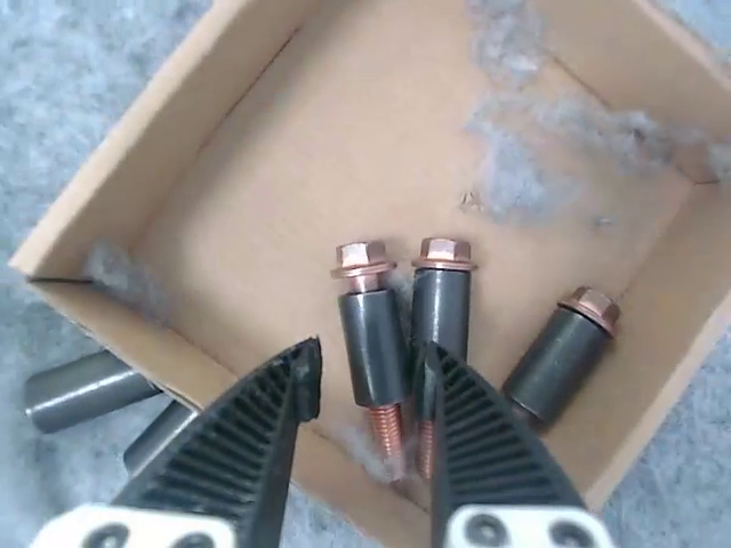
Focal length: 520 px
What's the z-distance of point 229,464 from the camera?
8.9 cm
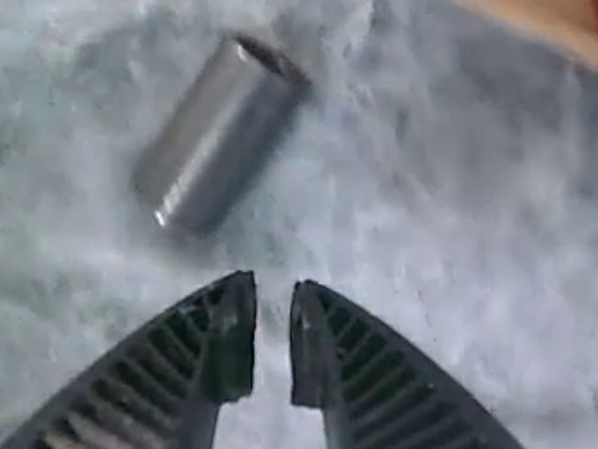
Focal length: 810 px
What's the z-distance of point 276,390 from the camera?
18.0 cm
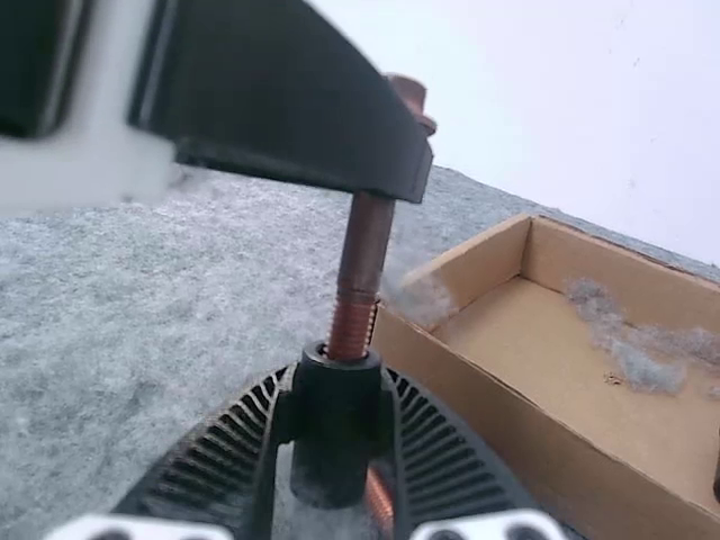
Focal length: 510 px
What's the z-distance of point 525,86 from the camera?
44.8 cm
